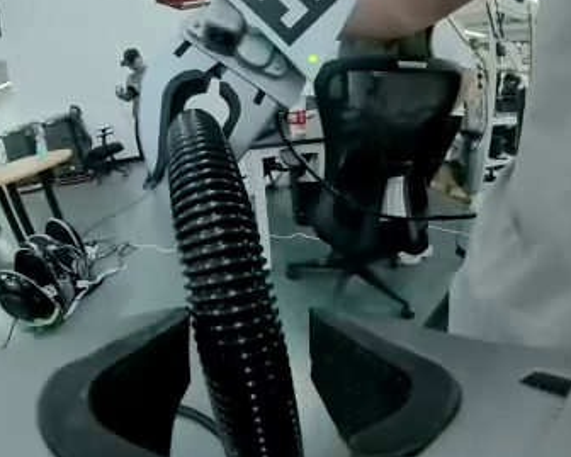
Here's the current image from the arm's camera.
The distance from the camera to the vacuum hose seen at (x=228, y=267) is 0.10 meters.
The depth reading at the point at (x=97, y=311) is 1.25 meters.
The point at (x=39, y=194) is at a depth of 2.96 meters.
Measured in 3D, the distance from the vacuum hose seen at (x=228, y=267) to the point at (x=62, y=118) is 4.44 meters.
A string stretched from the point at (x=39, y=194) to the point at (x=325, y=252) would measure 4.31 meters.
